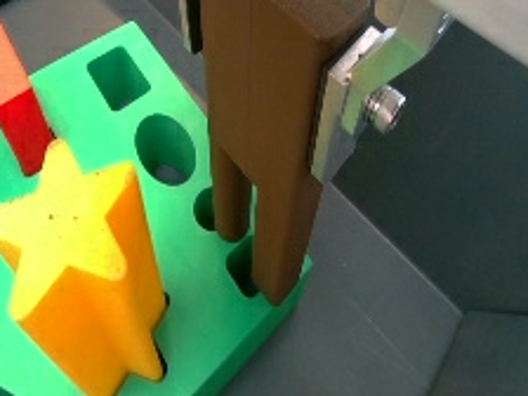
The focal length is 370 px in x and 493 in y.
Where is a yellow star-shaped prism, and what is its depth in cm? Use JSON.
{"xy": [83, 260], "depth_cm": 12.1}
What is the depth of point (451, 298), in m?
0.280
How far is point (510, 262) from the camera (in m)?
0.244
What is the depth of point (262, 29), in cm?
11.9
